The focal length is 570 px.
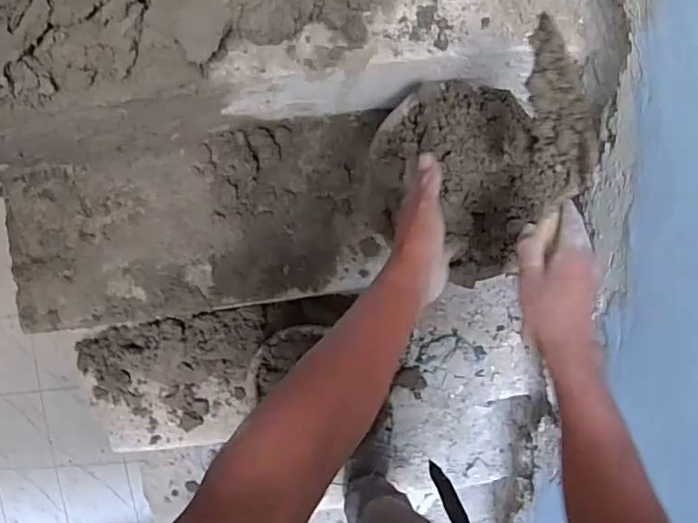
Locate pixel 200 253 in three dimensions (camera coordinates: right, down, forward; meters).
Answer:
(-0.226, -0.012, 0.837)

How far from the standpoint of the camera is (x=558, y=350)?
450mm

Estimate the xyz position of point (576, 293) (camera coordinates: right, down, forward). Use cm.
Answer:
(19.3, 2.9, 45.1)

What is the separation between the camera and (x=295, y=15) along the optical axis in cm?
60.5

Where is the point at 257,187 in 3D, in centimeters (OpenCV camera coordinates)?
(-13.9, -11.1, 84.5)

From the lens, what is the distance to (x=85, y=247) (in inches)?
32.36

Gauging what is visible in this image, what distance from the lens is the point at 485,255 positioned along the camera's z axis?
692 millimetres

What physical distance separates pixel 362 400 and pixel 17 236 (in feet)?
2.314

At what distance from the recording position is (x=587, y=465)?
40.3 centimetres

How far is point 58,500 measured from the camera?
117.51 inches

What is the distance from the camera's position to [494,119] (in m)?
0.653

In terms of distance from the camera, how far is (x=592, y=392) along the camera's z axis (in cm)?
42.6

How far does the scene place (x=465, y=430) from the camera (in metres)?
1.290
